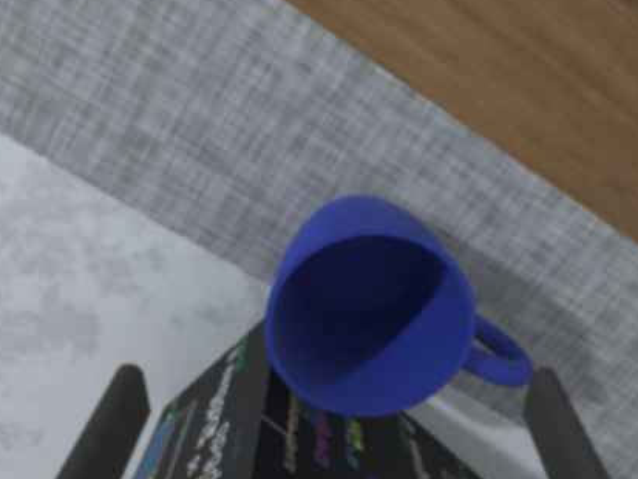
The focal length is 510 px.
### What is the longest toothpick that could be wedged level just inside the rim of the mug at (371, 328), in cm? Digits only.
6.6

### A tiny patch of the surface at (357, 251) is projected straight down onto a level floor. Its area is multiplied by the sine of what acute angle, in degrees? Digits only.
90

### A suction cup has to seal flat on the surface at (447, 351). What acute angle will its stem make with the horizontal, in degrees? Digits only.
2

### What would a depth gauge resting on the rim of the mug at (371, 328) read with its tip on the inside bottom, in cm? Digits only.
6.0

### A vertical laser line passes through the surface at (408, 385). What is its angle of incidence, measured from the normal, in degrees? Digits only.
88

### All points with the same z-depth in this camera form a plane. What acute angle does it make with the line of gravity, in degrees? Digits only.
69

